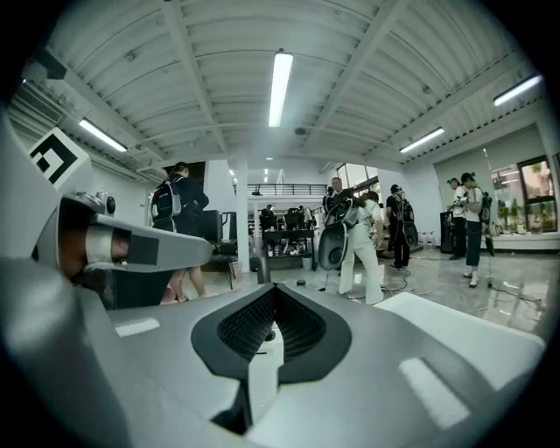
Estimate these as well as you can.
- Give me the range from the camera to the spot at pixel [275, 130]. Give it in feet.
- From the viewpoint of this photo, the spot at pixel [275, 130] is 8.2 ft away.
- So how far away from us is the spot at pixel [343, 127] in this picture? Give it in feet.
- Looking through the camera, the spot at pixel [343, 127] is about 7.5 ft away.
- Compute the norm of the vector from the spot at pixel [186, 137] to the spot at pixel [368, 272]. Give it in feet.
- The spot at pixel [368, 272] lies at a distance from the spot at pixel [186, 137] of about 13.3 ft.
- Compare the spot at pixel [186, 137] with the spot at pixel [368, 272]: which one is closer to the camera?
- Looking at the spot at pixel [186, 137] and the spot at pixel [368, 272], what sits nearer the lens is the spot at pixel [368, 272].
- Taking 6 ft as the threshold, is the spot at pixel [302, 142] beyond it from the camera? Return a boolean.
- True
- whats closer to the camera the spot at pixel [273, 147] or the spot at pixel [327, 121]
- Checking the spot at pixel [273, 147] against the spot at pixel [327, 121], the one with less depth is the spot at pixel [327, 121].
